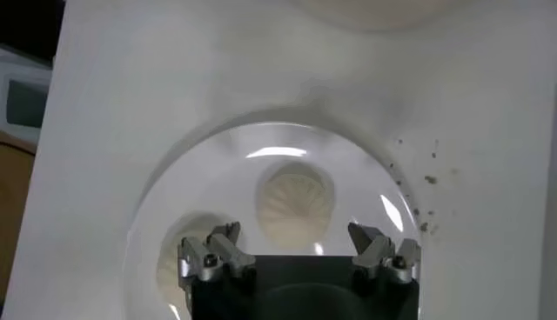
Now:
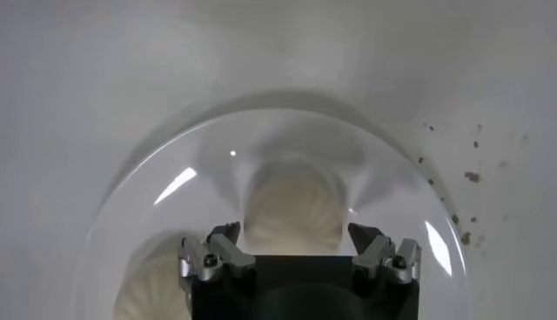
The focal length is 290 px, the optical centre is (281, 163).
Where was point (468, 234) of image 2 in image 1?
[426, 224]
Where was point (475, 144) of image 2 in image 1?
[433, 155]
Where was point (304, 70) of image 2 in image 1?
[304, 92]
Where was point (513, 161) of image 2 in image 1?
[461, 169]
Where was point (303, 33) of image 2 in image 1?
[305, 64]
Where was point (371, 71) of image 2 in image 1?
[356, 95]
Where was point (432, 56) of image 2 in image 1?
[402, 86]
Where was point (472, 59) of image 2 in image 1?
[432, 90]
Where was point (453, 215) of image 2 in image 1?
[415, 208]
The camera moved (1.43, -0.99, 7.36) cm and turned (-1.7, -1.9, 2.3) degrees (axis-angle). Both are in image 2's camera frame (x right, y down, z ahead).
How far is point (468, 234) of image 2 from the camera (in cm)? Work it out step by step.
Same point in image 1: (426, 224)
Lens distortion: small
With the camera's turn undone = (426, 224) rotated by (1.7, 1.9, -2.3) degrees = (440, 210)
Parallax in x = 440 − 468 = -28 px
Pixels from centre = 440 − 281 = 159 px
Depth = (focal length × move right − pixels from centre × move ahead) / parallax = (290 × 1.43 − 159 × 7.36) / (-28) = (414.7 − 1170.24) / (-28) = -755.54 / (-28) = 27.0 cm
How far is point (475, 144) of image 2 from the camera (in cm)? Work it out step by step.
Same point in image 1: (433, 155)
Lens distortion: small
With the camera's turn undone = (433, 155) rotated by (1.7, 1.9, -2.3) degrees = (445, 140)
Parallax in x = 445 − 475 = -30 px
Pixels from centre = 445 − 281 = 164 px
Depth = (focal length × move right − pixels from centre × move ahead) / parallax = (290 × 1.43 − 164 × 7.36) / (-30) = (414.7 − 1207.04) / (-30) = -792.34 / (-30) = 26.4 cm
